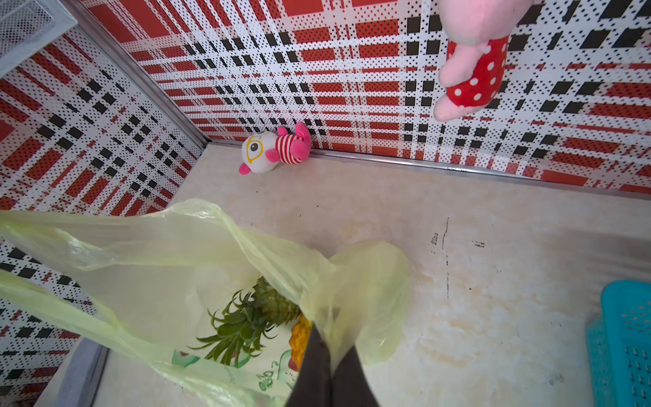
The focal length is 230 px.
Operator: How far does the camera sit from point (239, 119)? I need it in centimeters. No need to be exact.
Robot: 69 centimeters
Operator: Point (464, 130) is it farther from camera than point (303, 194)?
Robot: No
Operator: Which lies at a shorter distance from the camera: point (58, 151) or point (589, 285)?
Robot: Point (589, 285)
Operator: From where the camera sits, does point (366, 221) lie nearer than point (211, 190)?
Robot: Yes
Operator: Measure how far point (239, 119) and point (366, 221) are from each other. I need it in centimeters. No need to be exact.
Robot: 48 centimeters
